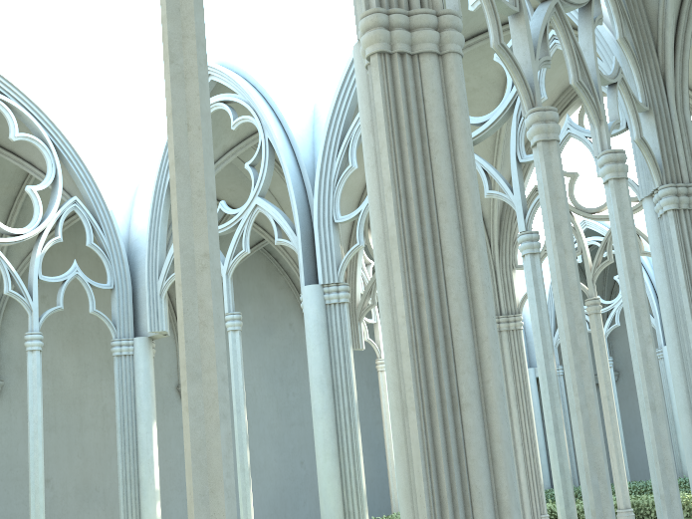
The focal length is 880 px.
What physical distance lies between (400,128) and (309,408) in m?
18.5

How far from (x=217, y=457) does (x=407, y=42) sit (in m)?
2.59

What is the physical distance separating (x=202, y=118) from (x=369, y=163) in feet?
5.25

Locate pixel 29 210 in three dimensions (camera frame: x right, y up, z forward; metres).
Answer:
(-5.76, 0.88, 16.47)

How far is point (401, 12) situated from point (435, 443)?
229 cm

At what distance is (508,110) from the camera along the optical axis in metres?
9.81

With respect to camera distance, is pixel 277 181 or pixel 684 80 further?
pixel 277 181

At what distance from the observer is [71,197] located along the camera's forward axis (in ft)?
46.1

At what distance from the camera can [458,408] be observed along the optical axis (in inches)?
169

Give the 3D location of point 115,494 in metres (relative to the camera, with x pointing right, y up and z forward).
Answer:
(-4.57, -4.66, 17.58)

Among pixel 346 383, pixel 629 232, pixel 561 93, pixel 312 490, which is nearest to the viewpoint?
pixel 629 232

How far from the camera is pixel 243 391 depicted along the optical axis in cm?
1200

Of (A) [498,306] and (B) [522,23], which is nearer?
(B) [522,23]

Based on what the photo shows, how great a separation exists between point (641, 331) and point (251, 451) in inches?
592

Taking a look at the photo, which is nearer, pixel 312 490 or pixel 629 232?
pixel 629 232

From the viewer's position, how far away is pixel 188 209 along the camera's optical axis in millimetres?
3377

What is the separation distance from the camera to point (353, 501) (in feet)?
34.3

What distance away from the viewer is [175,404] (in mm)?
19273

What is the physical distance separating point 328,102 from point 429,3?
8312 mm

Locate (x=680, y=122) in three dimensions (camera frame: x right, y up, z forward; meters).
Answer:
(3.29, 1.35, 8.59)

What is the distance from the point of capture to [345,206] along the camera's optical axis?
16.8 meters

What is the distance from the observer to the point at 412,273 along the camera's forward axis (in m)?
4.45

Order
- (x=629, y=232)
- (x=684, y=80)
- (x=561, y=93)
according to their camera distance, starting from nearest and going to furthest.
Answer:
(x=629, y=232) → (x=684, y=80) → (x=561, y=93)
